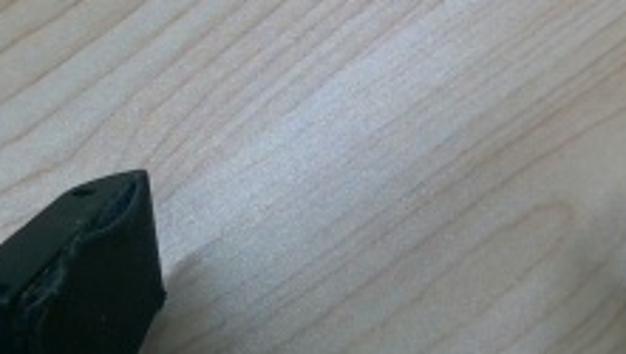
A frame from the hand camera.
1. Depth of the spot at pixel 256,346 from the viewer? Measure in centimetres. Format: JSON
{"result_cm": 9.8}
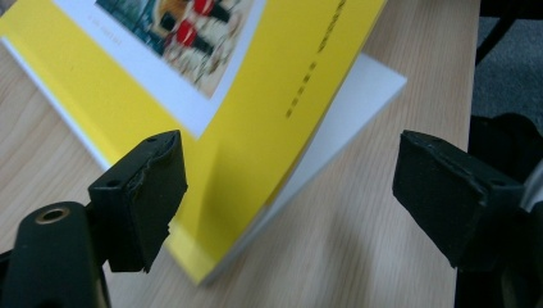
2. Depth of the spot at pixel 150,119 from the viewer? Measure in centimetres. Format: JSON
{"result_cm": 13.7}
